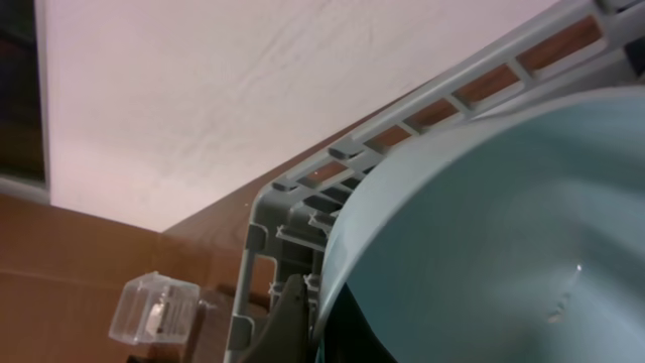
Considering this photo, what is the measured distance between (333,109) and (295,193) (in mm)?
134

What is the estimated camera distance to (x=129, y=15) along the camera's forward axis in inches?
13.11

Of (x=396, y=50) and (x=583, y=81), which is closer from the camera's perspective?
(x=583, y=81)

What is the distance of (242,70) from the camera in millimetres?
383

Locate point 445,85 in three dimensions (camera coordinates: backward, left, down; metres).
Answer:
(-0.207, -0.080, -0.060)

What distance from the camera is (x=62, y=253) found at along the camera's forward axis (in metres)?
1.053

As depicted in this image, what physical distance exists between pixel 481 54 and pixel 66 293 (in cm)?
129.9

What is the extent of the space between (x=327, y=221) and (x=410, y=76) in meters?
0.194

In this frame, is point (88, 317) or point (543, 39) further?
point (88, 317)

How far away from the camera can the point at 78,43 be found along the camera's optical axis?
0.379 metres

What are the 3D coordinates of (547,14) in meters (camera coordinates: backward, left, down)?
(-0.168, -0.118, -0.086)

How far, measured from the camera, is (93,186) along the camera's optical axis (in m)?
0.846

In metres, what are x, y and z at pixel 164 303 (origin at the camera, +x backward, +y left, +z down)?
(-0.635, 0.302, 0.240)

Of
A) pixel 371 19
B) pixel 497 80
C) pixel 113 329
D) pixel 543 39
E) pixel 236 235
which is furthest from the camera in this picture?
pixel 113 329

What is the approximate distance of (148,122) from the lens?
51.7cm

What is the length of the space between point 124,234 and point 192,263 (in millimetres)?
550

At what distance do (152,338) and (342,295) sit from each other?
0.681 m

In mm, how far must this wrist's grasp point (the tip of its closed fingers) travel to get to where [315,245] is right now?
244

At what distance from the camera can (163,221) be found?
3.508 ft

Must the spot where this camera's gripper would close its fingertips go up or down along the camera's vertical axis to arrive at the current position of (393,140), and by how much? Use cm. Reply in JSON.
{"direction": "up", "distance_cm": 6.7}

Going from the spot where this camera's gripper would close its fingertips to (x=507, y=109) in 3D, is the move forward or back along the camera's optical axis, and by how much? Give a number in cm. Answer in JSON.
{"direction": "forward", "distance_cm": 11.7}

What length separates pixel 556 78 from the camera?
19.1 cm

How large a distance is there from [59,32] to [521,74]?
0.461 m

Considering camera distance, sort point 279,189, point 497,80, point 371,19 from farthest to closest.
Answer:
point 279,189
point 371,19
point 497,80

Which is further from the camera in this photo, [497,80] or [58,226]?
[58,226]

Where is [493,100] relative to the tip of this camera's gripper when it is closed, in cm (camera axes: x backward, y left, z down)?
(-11.8, -11.4, -8.7)

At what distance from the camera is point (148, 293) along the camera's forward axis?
841 mm
